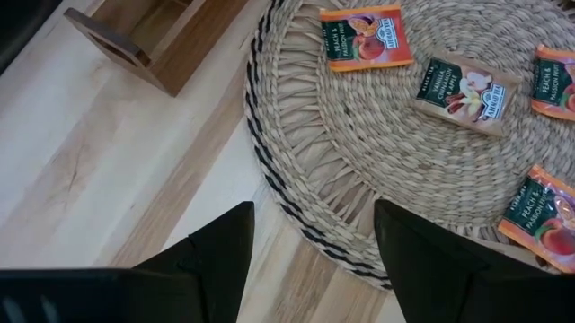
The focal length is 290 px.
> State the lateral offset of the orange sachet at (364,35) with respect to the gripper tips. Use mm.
57 millimeters to the right, roughly.
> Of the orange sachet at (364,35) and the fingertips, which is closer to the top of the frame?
The orange sachet at (364,35) is nearer the top of the frame than the fingertips.
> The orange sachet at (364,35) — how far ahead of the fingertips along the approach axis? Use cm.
19.1 centimeters.
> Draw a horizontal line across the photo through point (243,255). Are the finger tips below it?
No.
